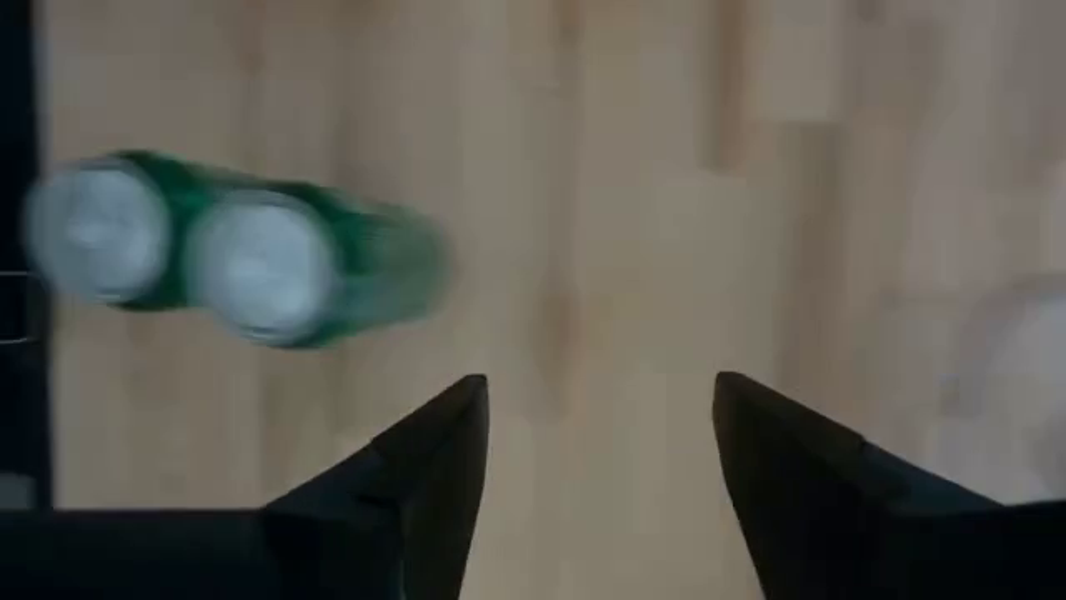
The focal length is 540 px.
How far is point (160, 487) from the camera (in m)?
0.352
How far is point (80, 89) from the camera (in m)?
0.342
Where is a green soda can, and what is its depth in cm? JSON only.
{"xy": [317, 265], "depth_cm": 19.1}
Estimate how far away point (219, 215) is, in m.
0.197
